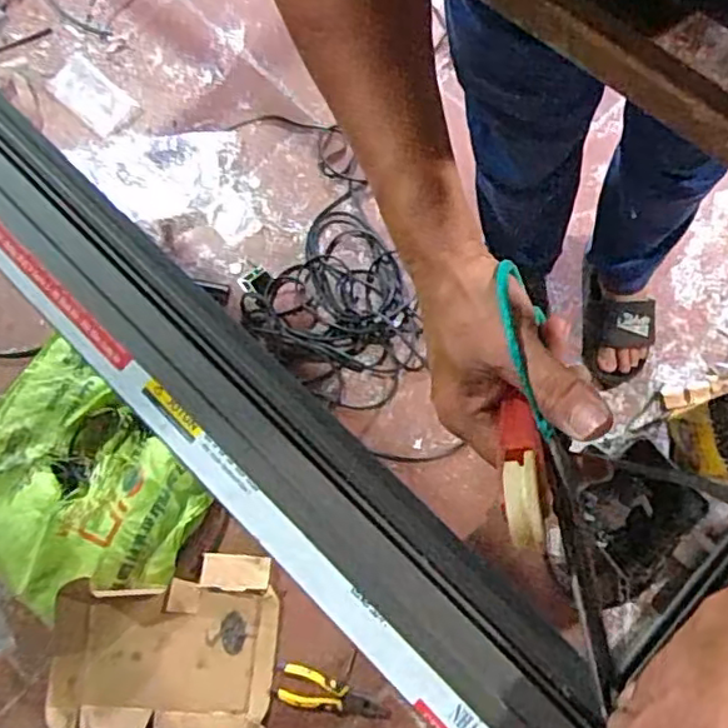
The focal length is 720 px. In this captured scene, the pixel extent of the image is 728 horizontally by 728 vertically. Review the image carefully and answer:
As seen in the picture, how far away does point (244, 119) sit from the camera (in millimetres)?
1356

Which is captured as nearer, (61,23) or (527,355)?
(527,355)

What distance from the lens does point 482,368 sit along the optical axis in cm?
35.2

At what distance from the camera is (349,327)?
1.250 meters

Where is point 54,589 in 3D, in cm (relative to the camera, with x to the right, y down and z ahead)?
(-45.9, 33.4, 113.9)

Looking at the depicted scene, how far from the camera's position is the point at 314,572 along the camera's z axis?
0.971ft

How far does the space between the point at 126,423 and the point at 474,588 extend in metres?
0.972

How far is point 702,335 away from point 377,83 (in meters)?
0.977

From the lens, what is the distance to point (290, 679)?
1133 millimetres

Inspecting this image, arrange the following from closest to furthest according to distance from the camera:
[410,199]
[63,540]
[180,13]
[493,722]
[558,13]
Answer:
[493,722], [410,199], [558,13], [63,540], [180,13]

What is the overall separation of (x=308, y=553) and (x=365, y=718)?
37.19 inches

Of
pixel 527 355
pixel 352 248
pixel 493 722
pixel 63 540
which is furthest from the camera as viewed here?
pixel 352 248

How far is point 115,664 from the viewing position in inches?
45.60

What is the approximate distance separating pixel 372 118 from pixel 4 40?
143.0cm

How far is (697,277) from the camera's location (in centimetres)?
117.7

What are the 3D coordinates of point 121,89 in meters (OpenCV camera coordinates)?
(-0.460, -0.535, 1.397)

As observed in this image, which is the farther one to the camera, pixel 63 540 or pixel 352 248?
pixel 352 248

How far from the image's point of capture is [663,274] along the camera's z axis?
3.890ft

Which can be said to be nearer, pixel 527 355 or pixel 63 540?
pixel 527 355

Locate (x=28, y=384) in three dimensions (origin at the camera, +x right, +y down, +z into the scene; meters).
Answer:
(-0.547, 0.029, 1.235)

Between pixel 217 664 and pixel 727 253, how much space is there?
42.37 inches

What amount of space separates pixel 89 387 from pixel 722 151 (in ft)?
3.463

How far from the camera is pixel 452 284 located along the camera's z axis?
14.14 inches
